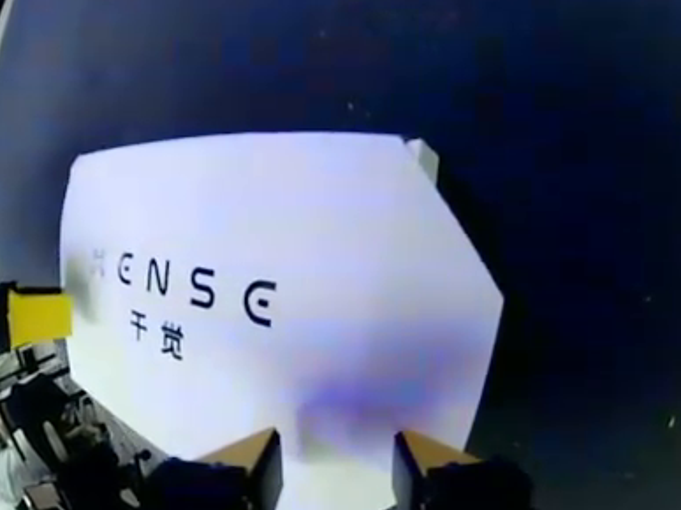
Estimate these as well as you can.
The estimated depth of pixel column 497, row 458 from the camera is 143mm.
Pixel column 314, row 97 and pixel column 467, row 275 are 103mm apart.
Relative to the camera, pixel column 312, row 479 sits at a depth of 129mm.
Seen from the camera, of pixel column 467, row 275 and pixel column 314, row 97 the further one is pixel column 314, row 97.
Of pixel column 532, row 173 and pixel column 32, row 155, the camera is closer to pixel column 532, row 173.
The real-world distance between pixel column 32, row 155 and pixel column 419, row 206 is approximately 416mm.
